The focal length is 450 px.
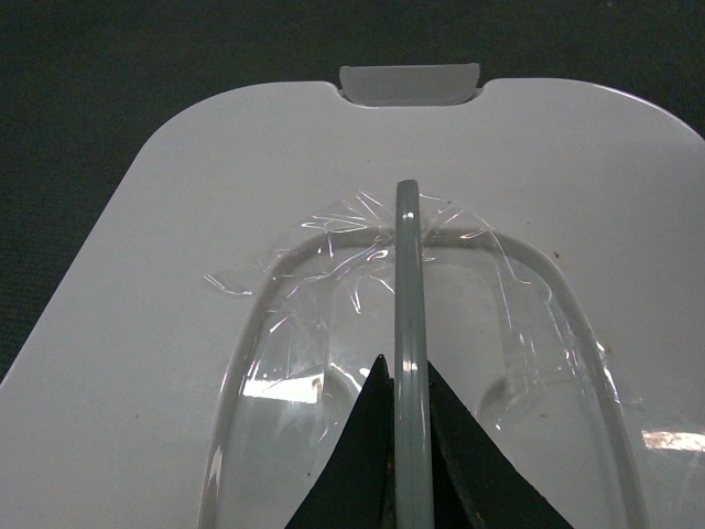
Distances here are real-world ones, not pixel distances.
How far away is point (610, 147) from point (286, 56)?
0.166 metres

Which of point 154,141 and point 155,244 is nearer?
point 155,244

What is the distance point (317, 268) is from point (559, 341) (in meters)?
0.078

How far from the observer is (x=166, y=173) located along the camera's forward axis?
201 millimetres

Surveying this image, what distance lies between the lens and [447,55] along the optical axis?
23.2 centimetres

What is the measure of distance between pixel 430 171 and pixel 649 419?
10.0cm

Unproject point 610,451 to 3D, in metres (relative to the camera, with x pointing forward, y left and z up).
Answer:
(0.106, -0.060, -0.043)

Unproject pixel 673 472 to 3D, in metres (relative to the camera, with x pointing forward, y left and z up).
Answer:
(0.101, -0.073, -0.046)

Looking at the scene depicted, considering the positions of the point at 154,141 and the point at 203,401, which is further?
the point at 154,141

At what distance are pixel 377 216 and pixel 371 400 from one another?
95 mm

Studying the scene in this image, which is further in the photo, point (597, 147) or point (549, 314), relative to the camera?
point (597, 147)

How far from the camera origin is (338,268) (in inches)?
5.91

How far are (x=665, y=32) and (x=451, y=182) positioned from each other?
174 millimetres

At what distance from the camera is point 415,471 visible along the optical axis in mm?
67

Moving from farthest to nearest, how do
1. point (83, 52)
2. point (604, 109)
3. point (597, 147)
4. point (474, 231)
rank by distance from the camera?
point (83, 52), point (604, 109), point (597, 147), point (474, 231)

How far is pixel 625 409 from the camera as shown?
11.0cm

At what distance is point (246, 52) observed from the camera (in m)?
0.246

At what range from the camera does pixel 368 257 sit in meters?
0.154

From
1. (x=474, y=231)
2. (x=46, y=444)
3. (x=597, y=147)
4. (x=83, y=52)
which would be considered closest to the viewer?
(x=46, y=444)

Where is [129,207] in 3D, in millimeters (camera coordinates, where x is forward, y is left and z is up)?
(188, 98, 28)

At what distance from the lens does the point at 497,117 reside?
19.1 cm

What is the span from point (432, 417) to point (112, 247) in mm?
148

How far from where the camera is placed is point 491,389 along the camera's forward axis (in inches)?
4.67
